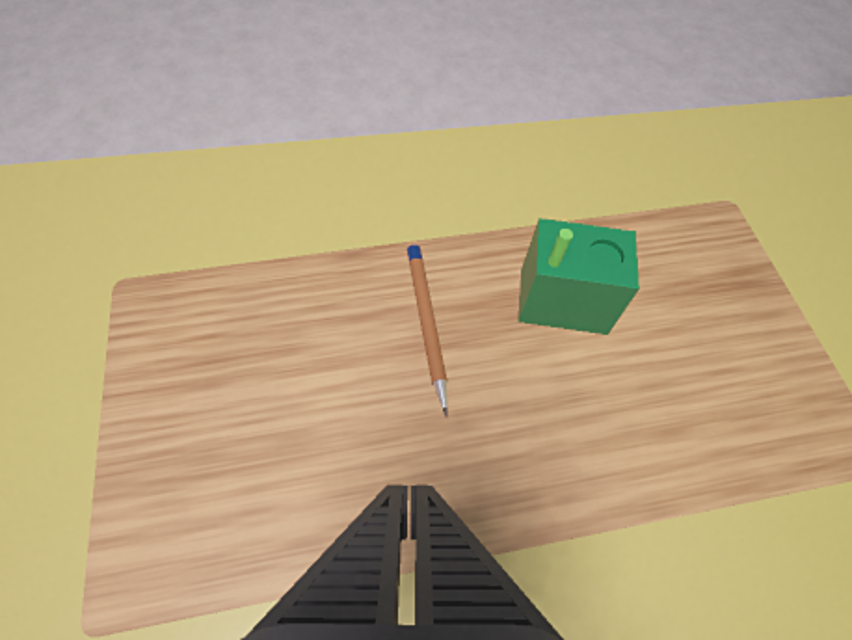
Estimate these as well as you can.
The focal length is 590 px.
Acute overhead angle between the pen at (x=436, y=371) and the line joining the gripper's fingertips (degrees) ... 80
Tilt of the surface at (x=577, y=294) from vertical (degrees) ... 0
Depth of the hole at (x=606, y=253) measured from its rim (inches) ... 0.2
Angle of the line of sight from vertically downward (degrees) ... 29
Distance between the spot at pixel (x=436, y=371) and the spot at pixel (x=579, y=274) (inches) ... 4.4
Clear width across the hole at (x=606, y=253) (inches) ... 0.9
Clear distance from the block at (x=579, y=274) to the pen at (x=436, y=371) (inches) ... 2.4
